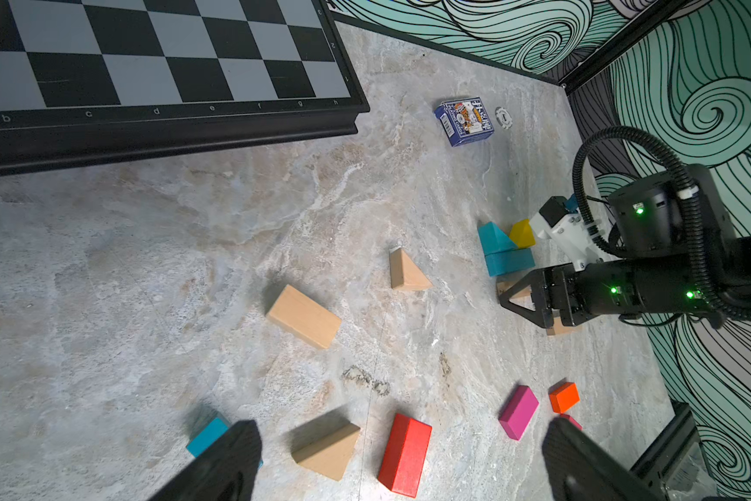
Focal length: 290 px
From which side of the photo should a sideways-moving cover start so that the pink cube at (519, 411) stays visible longer than the red block at (400, 473), left or right?
left
When listing objects in order starting from the image's left edge, does the pink cube at (519, 411) come before or after the gripper?
after
